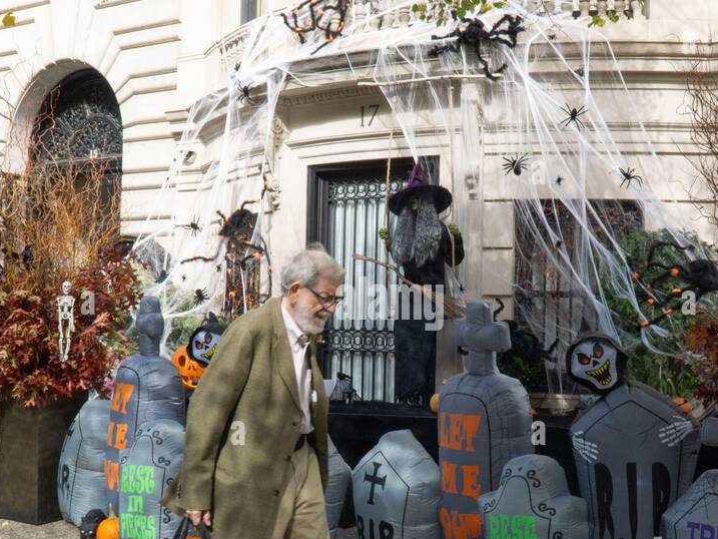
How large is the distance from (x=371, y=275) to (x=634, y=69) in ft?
12.6

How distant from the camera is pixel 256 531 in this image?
393 cm

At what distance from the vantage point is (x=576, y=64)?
10.9 metres

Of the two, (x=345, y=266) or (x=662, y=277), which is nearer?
(x=662, y=277)

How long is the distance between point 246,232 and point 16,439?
15.6 feet

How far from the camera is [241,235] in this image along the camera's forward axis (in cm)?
1185

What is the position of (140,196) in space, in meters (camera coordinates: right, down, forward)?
(-3.44, -1.13, 15.49)

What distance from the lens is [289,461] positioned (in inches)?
160

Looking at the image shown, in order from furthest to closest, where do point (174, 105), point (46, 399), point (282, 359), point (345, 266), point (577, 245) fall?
point (174, 105) → point (345, 266) → point (577, 245) → point (46, 399) → point (282, 359)

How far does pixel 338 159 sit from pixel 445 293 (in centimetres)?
267

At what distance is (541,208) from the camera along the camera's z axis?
951 cm

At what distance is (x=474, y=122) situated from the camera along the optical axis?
10.9m

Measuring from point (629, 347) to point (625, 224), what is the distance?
178cm

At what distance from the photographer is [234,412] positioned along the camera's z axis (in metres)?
3.99

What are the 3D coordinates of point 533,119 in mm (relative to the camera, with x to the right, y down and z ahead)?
(1867, -1592, 10437)

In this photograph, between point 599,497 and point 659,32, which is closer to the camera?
point 599,497

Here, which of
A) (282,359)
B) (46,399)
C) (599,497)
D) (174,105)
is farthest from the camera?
(174,105)

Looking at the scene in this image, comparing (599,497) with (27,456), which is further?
(27,456)

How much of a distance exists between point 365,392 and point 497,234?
2.57m

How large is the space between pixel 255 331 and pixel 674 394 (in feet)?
17.0

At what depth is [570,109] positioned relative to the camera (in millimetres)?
10410

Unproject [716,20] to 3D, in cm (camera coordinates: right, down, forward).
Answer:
(406, -281, 1109)

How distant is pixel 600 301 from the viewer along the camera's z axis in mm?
8893
